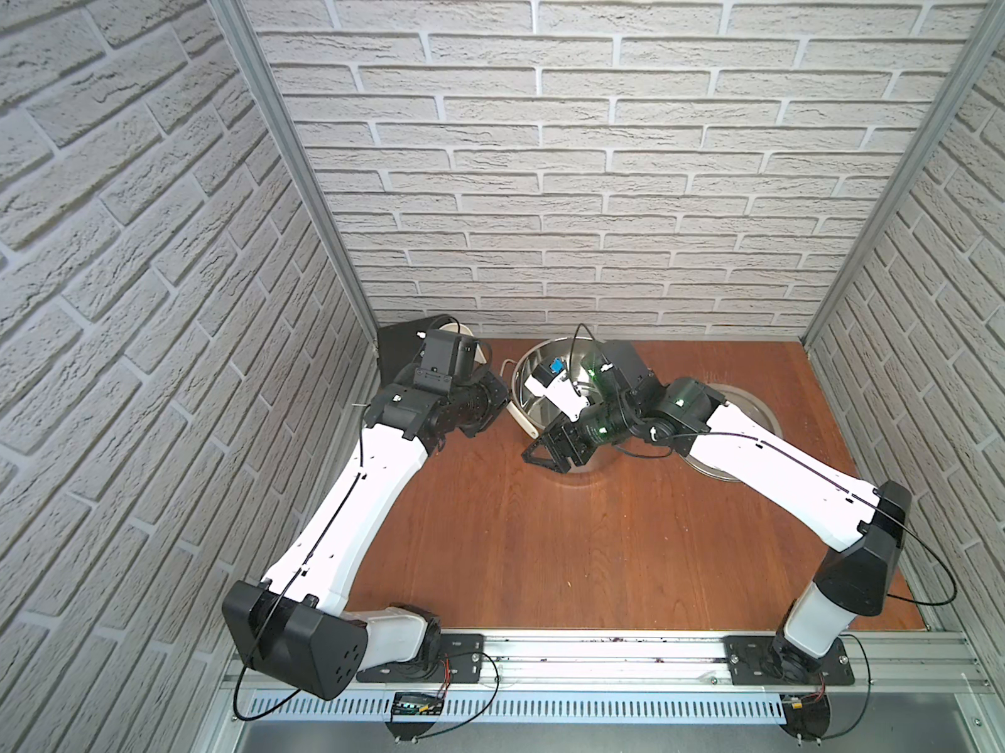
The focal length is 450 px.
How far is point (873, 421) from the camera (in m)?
1.014
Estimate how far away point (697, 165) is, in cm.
91.4
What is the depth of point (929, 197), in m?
0.862
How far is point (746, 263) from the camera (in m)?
1.097
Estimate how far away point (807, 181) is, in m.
0.939
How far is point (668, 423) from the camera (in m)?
0.511
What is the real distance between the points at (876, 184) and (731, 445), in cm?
80.4
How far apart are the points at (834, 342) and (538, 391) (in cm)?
90.4
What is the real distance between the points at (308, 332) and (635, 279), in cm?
74.6
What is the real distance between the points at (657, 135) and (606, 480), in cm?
69.3
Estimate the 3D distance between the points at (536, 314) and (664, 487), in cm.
55.5
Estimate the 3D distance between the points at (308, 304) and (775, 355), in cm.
112.9
